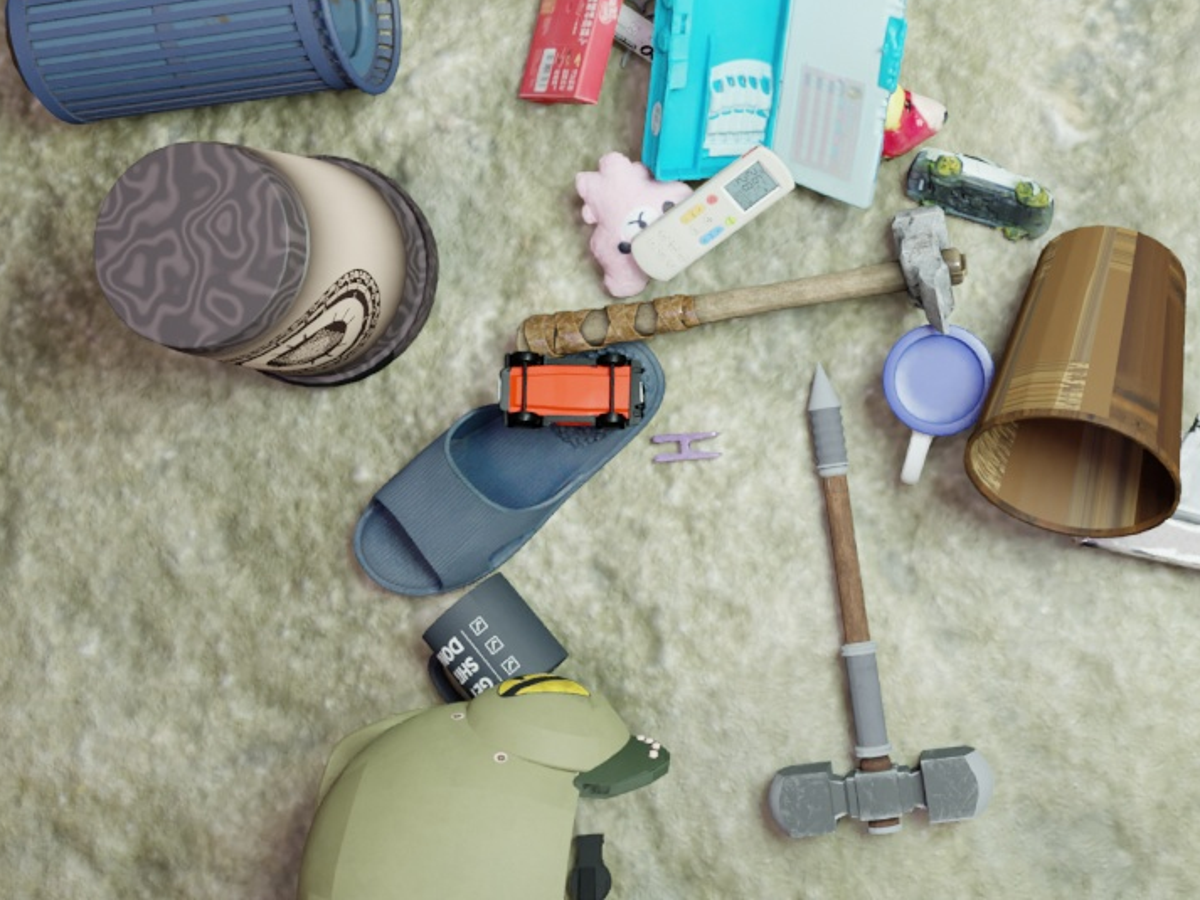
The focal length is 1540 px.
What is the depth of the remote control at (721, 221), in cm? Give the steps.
Edge pixels: (638, 266), (782, 162)
True span across the view: about 12.2 cm
Span in pixels = sqrt((782 - 638)^2 + (266 - 162)^2) = 178 px
Depth = focal length * true span / span in pixels = 1540 * 12.2 / 178 = 105.6 cm
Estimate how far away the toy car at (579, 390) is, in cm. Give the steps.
Edge pixels: (500, 388), (642, 393)
True span across the view: about 9.7 cm
Span in pixels = sqrt((642 - 500)^2 + (393 - 388)^2) = 142 px
Depth = focal length * true span / span in pixels = 1540 * 9.7 / 142 = 105.2 cm
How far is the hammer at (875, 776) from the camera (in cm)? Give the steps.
Edge pixels: (822, 368), (822, 834)
True span across the view: about 32.5 cm
Span in pixels = 834 - 368 = 466 px
Depth = focal length * true span / span in pixels = 1540 * 32.5 / 466 = 107.4 cm
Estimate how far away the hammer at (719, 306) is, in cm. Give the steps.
Edge pixels: (517, 340), (964, 277)
True span across the view: about 31.2 cm
Span in pixels = sqrt((964 - 517)^2 + (340 - 277)^2) = 451 px
Depth = focal length * true span / span in pixels = 1540 * 31.2 / 451 = 106.5 cm
